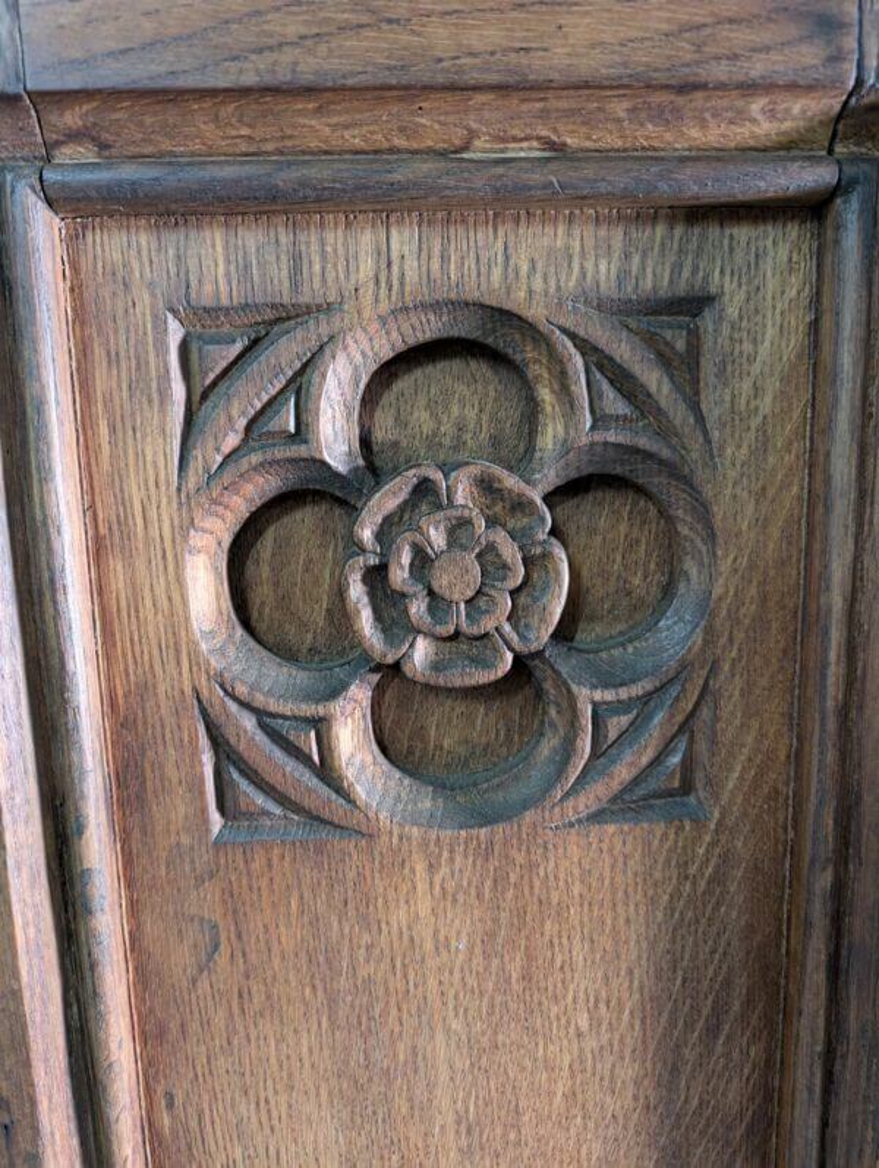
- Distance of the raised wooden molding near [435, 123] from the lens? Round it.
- 49 cm
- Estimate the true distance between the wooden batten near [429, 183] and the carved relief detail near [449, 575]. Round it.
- 14 cm
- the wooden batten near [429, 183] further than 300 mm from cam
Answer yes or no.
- yes
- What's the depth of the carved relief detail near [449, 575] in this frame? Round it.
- 53 cm
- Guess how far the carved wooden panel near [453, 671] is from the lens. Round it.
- 54 cm
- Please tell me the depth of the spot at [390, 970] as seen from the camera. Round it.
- 55 cm
